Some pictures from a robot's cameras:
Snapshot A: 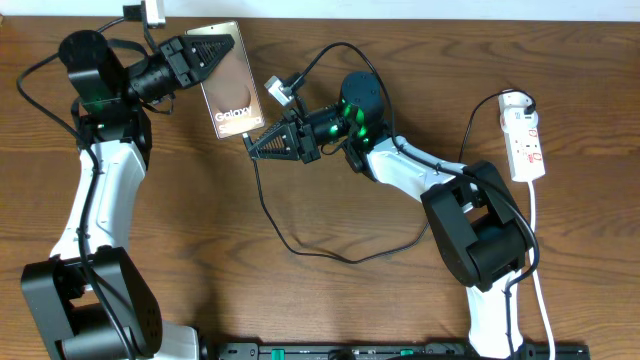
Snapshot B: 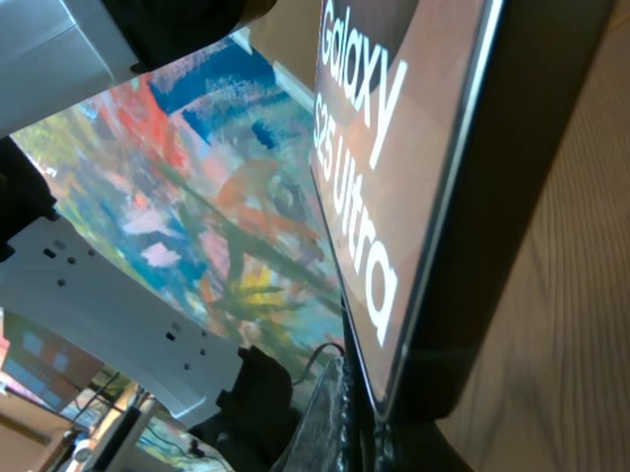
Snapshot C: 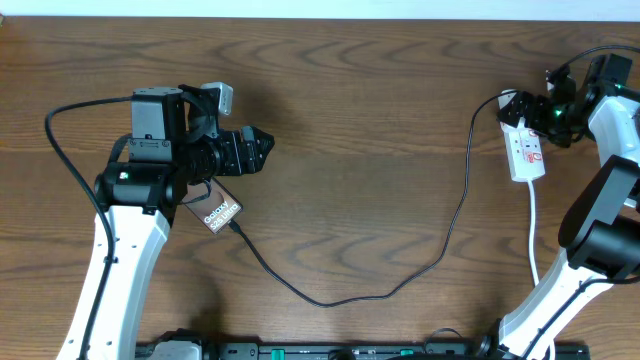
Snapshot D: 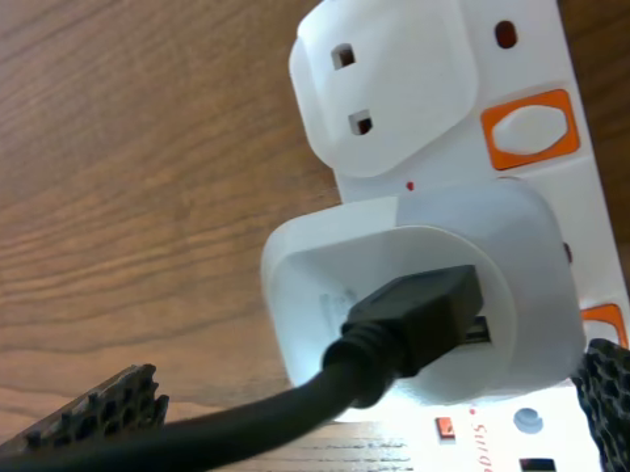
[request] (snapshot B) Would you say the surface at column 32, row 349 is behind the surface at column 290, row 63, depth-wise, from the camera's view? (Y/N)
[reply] Y
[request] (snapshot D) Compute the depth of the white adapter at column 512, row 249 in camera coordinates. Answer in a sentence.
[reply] The depth is 7.4 centimetres.
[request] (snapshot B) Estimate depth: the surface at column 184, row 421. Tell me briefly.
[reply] Close to 35.9 centimetres.
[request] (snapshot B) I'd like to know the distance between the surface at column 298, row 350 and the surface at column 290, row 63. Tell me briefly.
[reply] About 97.9 centimetres.
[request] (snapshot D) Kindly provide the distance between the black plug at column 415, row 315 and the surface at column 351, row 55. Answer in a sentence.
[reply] They're about 8.3 centimetres apart.
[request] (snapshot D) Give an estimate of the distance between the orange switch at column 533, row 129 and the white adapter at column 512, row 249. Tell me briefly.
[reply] Roughly 3.8 centimetres.
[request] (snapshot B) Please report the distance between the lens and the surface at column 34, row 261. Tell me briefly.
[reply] Approximately 31.9 centimetres.
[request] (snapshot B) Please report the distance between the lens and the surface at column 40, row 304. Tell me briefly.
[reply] 31.4 centimetres from the camera.
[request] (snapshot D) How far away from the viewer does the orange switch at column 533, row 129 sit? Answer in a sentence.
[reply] Its depth is about 9.6 centimetres.
